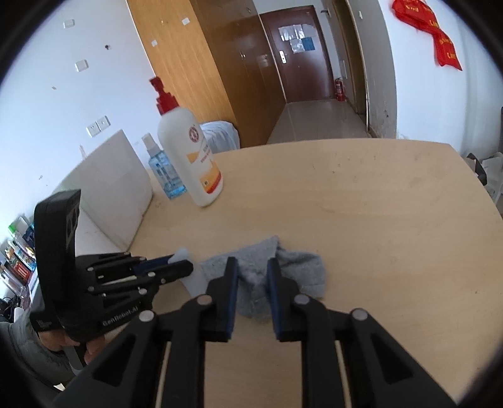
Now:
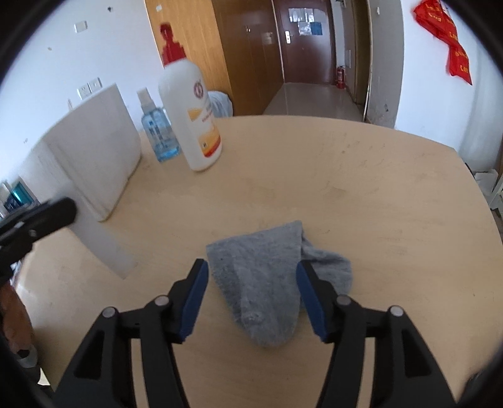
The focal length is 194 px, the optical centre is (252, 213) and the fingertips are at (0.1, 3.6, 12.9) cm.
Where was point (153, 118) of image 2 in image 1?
[159, 160]
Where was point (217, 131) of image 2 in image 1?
[216, 168]
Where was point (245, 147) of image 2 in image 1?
[243, 179]
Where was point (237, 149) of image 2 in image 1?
[236, 182]
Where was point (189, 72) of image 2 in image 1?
[182, 119]
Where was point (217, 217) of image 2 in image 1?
[219, 245]
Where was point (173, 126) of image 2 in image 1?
[176, 169]
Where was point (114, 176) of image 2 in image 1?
[130, 214]
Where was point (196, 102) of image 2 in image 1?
[193, 146]
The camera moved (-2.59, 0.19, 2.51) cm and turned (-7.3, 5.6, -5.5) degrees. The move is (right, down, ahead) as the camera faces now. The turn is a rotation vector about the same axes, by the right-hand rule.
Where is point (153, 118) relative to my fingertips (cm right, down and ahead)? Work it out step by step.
In image 1: (159, 160)
Lens distortion: too large to triangulate
Depth by eye ≈ 24.1 cm
Right of the camera ≈ -15.1 cm
Down from the camera ≈ -14.6 cm
From the fingertips = (right, down, depth) - fingertips = (-15.1, -14.6, 24.1) - (0.1, 3.6, 12.9) = (-15.2, -18.2, 11.2) cm
Would the fingertips close on that exact spot? no
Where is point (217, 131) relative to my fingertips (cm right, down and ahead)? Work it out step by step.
In image 1: (216, 168)
Lens distortion: too large to triangulate
Depth by eye ≈ 25.2 cm
Right of the camera ≈ -4.9 cm
Down from the camera ≈ -11.7 cm
From the fingertips = (right, down, depth) - fingertips = (-4.9, -11.7, 25.2) - (0.1, 3.6, 12.9) = (-5.0, -15.3, 12.3) cm
Would the fingertips close on that exact spot? no
